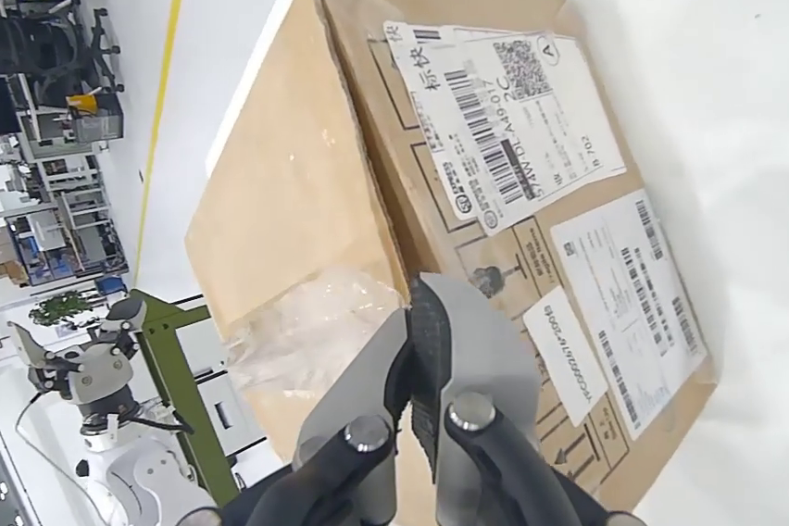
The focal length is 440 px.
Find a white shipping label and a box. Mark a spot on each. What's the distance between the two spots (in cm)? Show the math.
White shipping label: pixel (555, 330), depth ~ 17.9 cm
Box: pixel (502, 177), depth ~ 17.5 cm
Offset in the image plane ~ 6.5 cm
Depth offset = 17.9 - 17.5 = 0.4 cm
Distance = sqrt(offset in the image plane**2 + depth offset**2) = sqrt(6.5**2 + 0.4**2) = 6.5 cm
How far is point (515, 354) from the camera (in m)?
0.099
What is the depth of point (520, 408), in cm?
9.6
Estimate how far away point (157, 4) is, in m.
2.375
